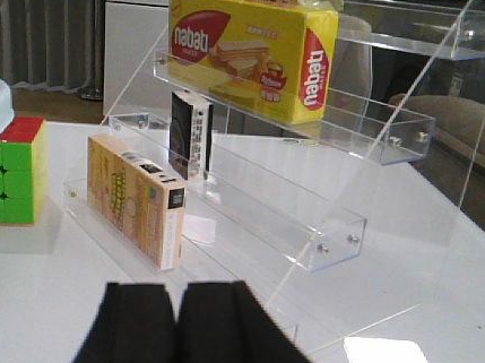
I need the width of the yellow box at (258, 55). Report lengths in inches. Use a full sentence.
Side to side, the width of the yellow box at (258, 55) is about 3.6 inches.
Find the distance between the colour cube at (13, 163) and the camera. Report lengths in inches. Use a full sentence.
In camera coordinates, the colour cube at (13, 163) has a depth of 21.4 inches.
